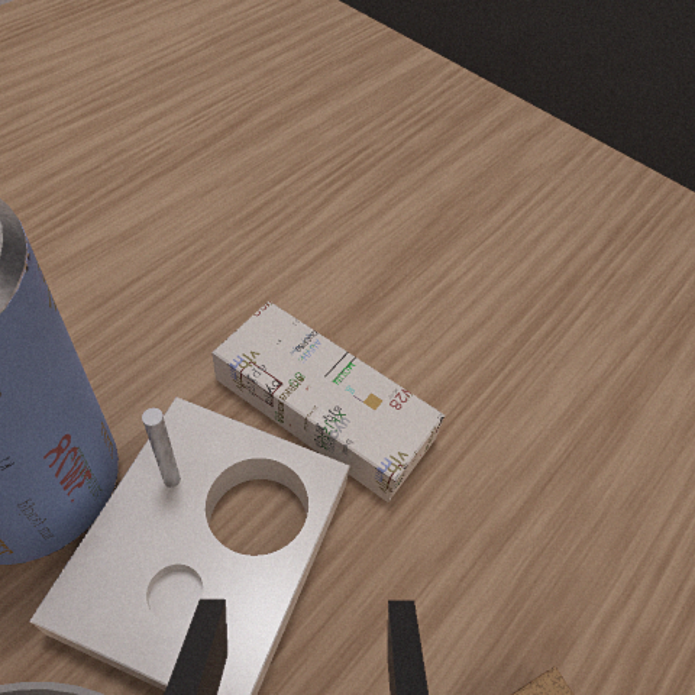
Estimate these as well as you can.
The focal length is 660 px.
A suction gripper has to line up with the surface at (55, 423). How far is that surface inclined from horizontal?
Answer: 90°
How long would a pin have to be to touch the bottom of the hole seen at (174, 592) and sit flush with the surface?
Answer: 6 mm
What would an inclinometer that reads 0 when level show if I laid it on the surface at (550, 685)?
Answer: 0°
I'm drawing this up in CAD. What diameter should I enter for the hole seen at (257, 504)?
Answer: 36 mm
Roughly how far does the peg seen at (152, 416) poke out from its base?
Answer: 45 mm
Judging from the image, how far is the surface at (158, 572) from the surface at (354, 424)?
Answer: 85 mm
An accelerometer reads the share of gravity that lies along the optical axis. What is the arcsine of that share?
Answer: 54°
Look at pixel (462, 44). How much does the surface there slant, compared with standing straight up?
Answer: 0°
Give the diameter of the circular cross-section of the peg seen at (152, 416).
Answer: 6 mm
